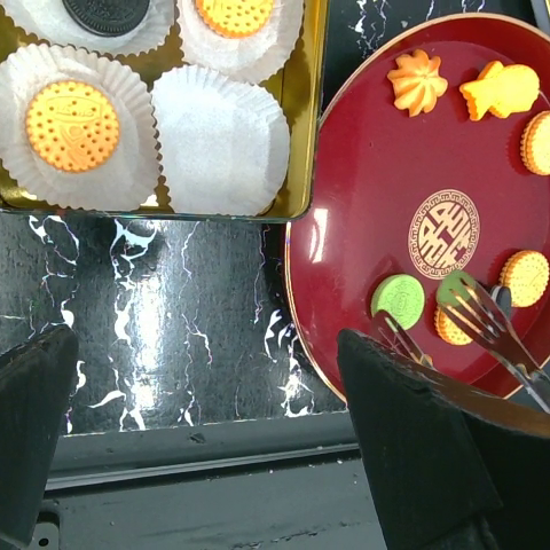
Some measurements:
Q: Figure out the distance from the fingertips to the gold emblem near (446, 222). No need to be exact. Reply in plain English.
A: From the fingertips, the distance to the gold emblem near (446, 222) comes to 277 mm.
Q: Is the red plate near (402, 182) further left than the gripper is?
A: No
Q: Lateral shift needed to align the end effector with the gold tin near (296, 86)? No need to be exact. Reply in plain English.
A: The lateral move that lines the hand up with the gold tin near (296, 86) is 50 mm right.
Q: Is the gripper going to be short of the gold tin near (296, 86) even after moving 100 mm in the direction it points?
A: Yes
